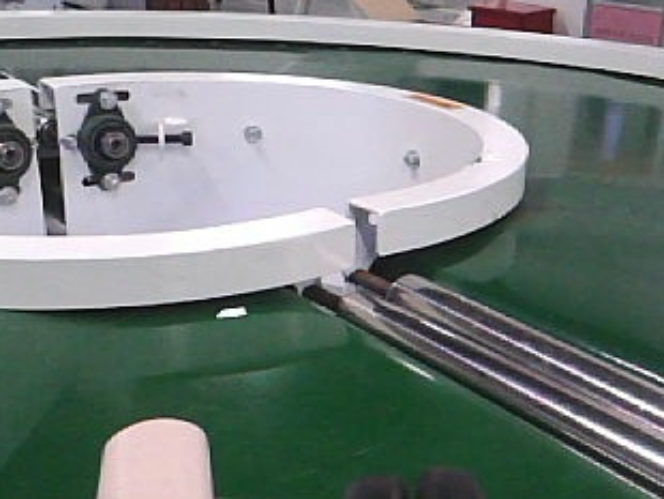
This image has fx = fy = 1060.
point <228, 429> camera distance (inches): 20.1
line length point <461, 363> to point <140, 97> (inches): 26.7
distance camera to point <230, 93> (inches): 46.1
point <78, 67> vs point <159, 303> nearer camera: point <159, 303>
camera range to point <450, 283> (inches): 27.9
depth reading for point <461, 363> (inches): 22.9
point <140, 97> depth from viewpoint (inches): 45.5
